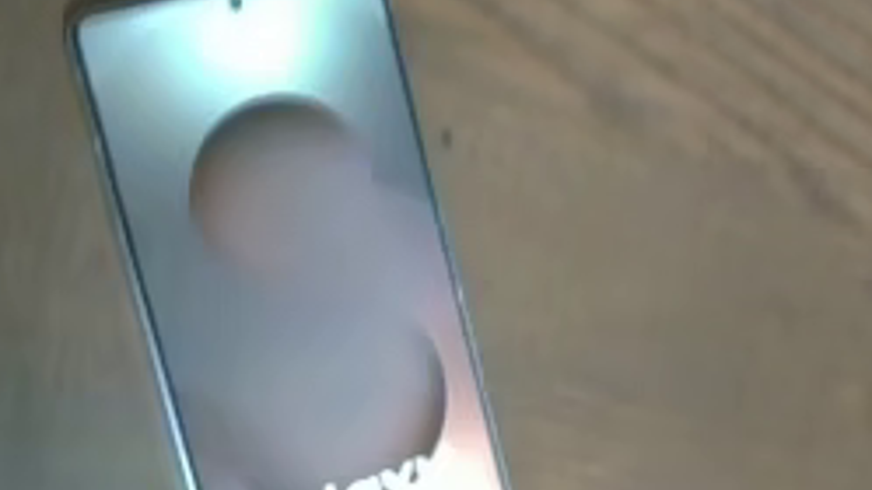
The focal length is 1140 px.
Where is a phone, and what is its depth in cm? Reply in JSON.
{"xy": [292, 278], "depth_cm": 27.1}
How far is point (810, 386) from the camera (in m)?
0.37
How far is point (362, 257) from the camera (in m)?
0.28
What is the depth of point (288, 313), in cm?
27.1
